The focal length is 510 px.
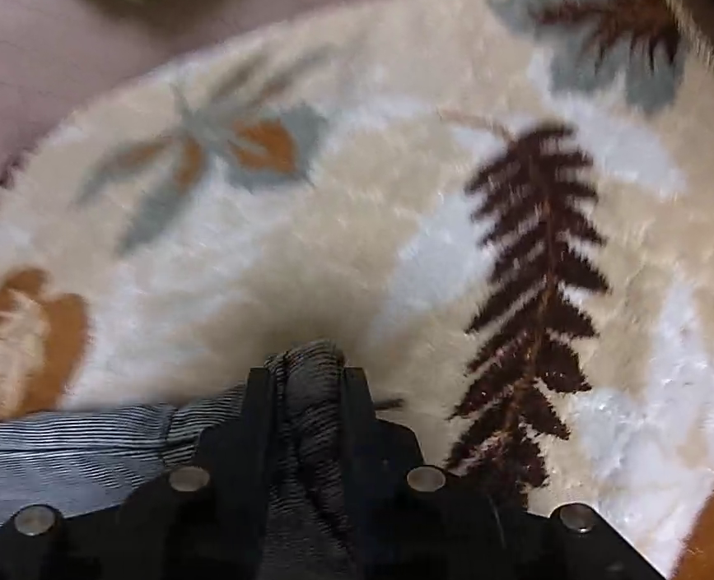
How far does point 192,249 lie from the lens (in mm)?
225

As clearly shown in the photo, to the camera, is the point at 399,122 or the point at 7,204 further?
the point at 7,204

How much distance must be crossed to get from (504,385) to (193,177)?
0.596 feet

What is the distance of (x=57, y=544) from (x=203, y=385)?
13.5 cm

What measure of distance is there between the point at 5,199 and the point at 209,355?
0.731ft

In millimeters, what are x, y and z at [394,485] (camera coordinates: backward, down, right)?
(-80, 33, 7)

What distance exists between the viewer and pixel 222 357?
0.20m

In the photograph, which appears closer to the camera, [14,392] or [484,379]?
[484,379]

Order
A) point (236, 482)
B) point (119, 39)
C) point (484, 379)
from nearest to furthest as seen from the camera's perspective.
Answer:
point (236, 482) < point (484, 379) < point (119, 39)

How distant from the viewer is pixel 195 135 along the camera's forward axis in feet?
0.87

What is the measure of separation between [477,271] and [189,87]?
8.45 inches

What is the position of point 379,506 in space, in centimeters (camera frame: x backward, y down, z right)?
(-7.7, 3.5, 0.4)

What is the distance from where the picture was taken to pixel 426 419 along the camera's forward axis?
17.3 cm

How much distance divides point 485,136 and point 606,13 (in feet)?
0.41

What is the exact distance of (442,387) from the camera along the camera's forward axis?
0.579 ft

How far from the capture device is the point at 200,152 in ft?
0.84

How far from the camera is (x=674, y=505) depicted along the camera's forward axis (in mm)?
138

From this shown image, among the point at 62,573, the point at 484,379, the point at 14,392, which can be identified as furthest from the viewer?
the point at 14,392

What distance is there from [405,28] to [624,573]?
280 millimetres

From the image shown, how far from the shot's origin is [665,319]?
0.546 feet

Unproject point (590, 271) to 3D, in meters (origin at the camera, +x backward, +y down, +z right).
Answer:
(-0.182, -0.006, 0.091)

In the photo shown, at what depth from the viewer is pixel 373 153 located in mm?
226

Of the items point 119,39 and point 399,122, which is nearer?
point 399,122
